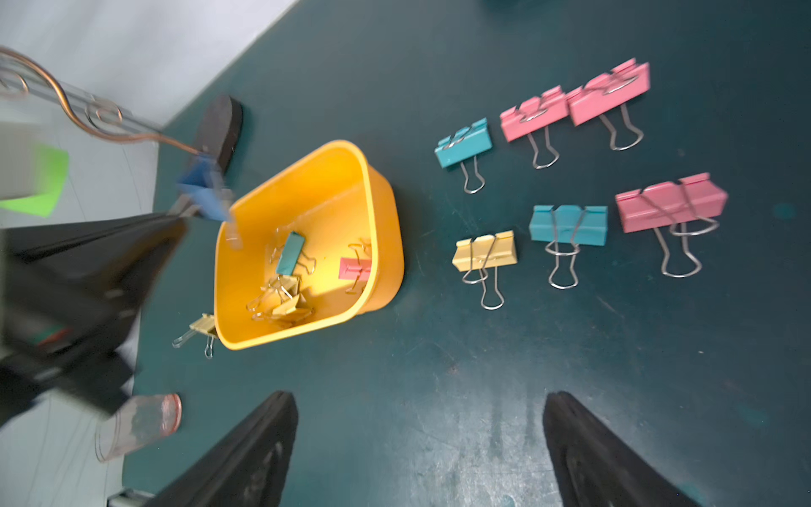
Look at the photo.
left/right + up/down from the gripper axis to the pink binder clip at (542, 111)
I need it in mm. right by 106 mm, then up by 76 mm
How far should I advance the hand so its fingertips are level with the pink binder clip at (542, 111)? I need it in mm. 198 mm
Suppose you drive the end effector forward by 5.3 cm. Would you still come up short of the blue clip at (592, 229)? yep
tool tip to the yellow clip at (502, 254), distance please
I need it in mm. 158 mm
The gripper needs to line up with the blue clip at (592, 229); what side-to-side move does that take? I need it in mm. right by 127 mm
